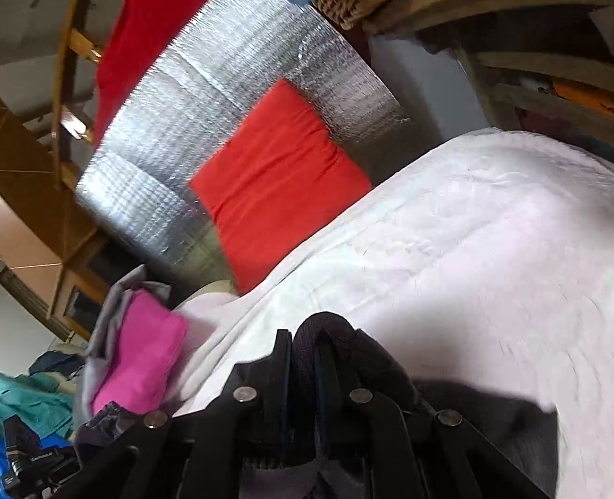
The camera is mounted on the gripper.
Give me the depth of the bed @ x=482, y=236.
Approximately 0.265m.
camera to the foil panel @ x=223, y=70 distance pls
Approximately 0.627m.
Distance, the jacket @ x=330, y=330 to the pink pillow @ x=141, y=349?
Approximately 0.504m.
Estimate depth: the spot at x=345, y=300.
Approximately 0.367m.
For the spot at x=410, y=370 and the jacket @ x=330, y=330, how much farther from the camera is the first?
Approximately 0.120m.
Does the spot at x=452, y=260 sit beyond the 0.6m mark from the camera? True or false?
False.
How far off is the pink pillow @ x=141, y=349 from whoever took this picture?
Approximately 0.465m.
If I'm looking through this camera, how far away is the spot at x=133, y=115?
Approximately 0.671m.
